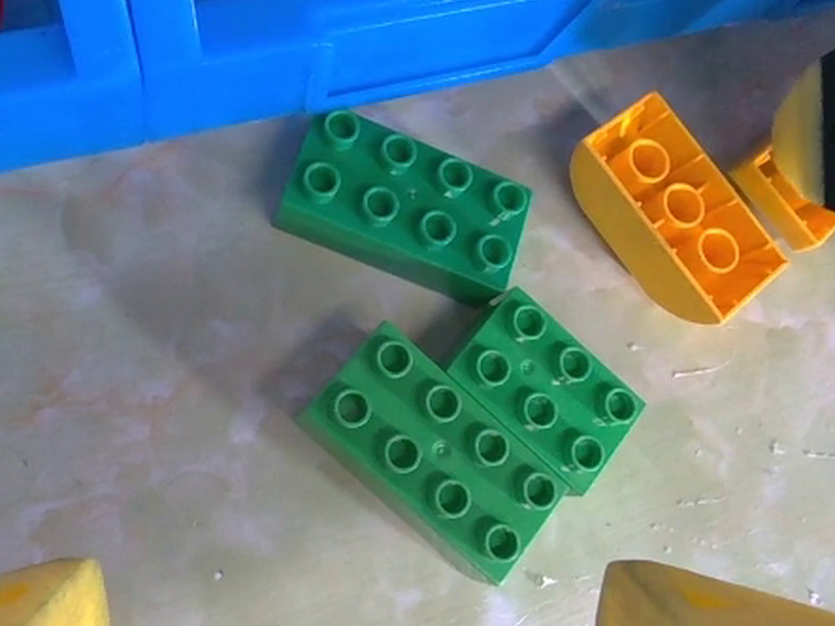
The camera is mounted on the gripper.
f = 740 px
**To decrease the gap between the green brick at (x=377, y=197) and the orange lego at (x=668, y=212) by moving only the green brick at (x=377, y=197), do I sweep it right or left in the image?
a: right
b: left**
a

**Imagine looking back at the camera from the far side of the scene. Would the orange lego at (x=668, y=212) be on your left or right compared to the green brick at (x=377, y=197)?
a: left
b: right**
a

